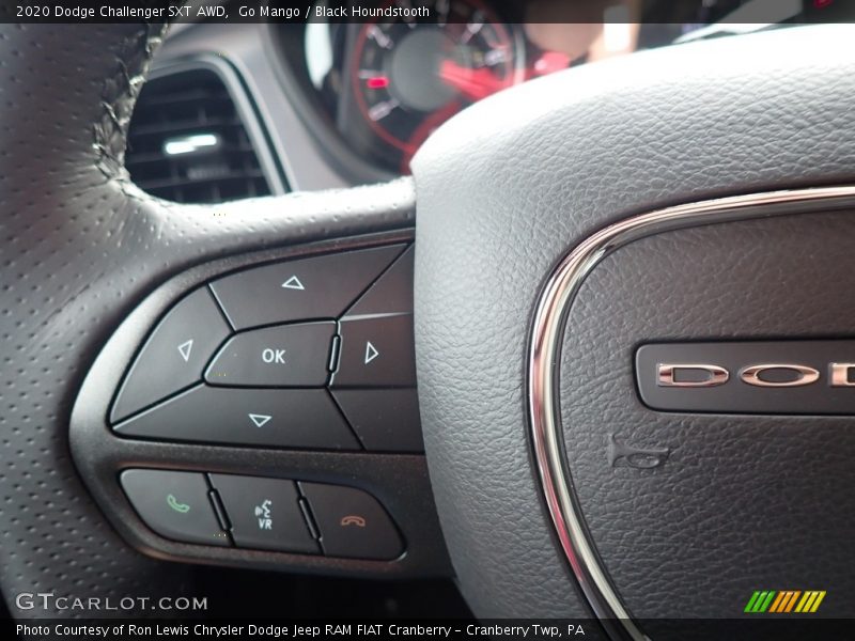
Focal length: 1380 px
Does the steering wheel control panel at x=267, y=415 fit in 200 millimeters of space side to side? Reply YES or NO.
YES
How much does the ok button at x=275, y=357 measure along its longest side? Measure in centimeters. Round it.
3 centimeters
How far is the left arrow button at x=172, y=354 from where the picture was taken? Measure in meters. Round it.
0.30 meters
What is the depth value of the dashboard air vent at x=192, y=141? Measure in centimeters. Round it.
64 centimeters
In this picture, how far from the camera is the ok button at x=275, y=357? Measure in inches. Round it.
12 inches
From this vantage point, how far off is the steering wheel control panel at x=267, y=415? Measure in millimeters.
297 millimeters
